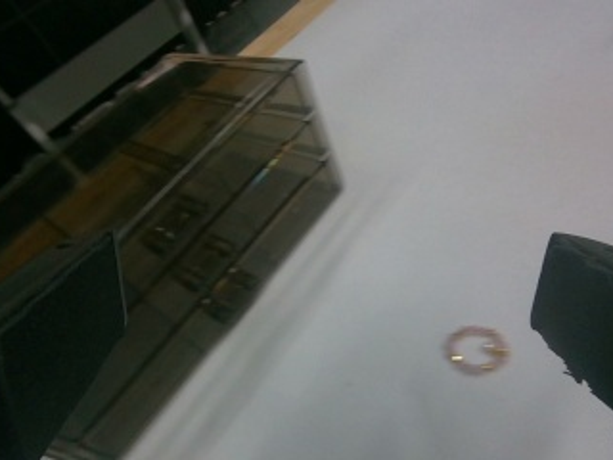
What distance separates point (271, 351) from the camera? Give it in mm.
approximately 243 millimeters

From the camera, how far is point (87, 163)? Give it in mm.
approximately 287 millimeters

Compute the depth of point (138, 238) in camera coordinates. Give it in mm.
approximately 192 millimeters

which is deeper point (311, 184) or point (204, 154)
point (311, 184)

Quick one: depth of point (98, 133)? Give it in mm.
approximately 292 millimeters

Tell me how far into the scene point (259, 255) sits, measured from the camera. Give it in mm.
approximately 262 millimeters

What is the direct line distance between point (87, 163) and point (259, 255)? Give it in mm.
approximately 142 millimeters

